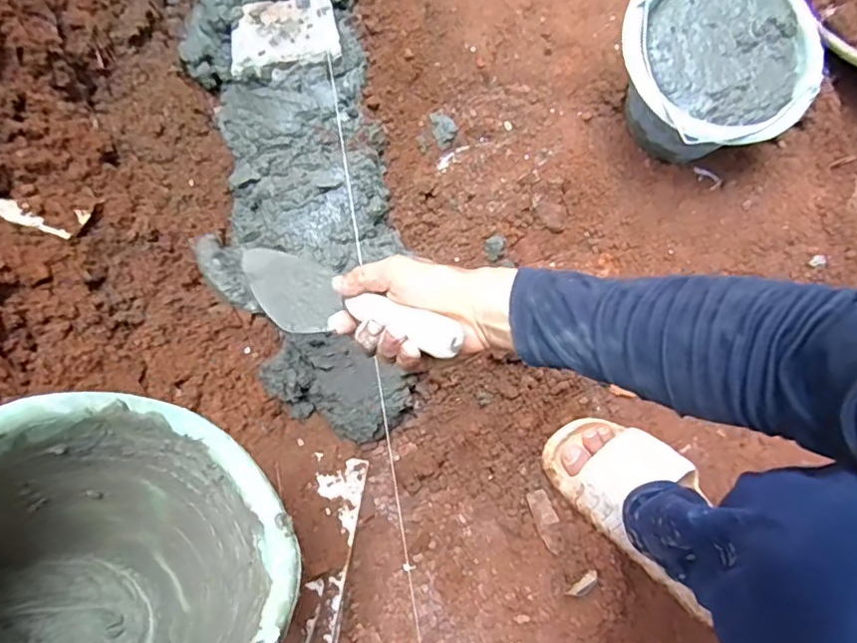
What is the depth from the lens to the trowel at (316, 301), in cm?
50.4
